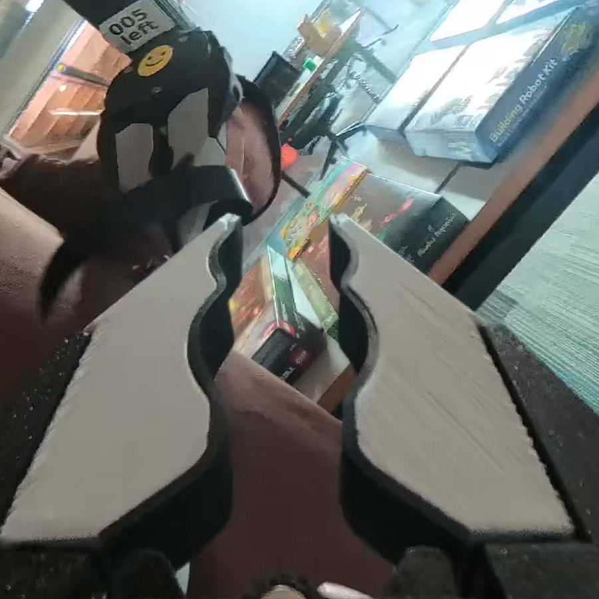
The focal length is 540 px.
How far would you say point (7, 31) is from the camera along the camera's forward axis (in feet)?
11.883

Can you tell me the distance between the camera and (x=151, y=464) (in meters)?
0.071

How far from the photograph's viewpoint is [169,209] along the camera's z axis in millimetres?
229

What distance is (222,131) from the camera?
27.1 centimetres

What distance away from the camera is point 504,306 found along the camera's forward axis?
5.658 feet

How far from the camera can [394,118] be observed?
1197 millimetres

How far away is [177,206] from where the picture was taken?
0.742ft

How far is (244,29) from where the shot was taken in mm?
4589
